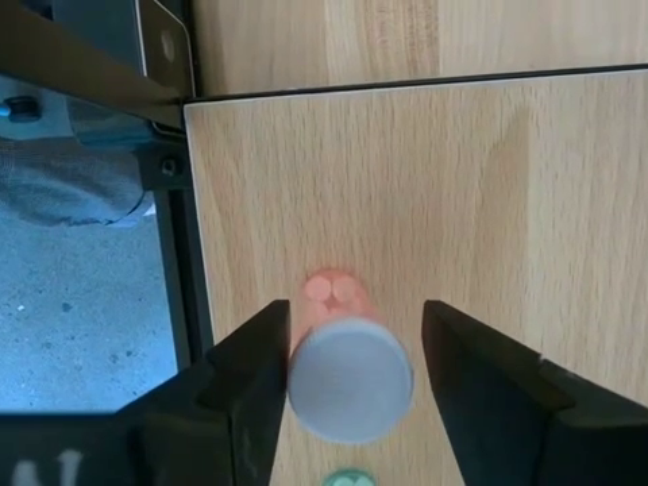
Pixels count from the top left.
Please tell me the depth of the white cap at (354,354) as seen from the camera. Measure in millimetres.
87 mm.
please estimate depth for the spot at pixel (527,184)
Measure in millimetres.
145 mm.
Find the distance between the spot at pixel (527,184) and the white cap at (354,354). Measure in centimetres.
9.4 cm.
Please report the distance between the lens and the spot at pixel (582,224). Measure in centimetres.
14.8 cm.
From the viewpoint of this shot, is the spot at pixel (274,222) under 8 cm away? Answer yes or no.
No.
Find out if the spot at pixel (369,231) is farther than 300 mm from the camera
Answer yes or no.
No.
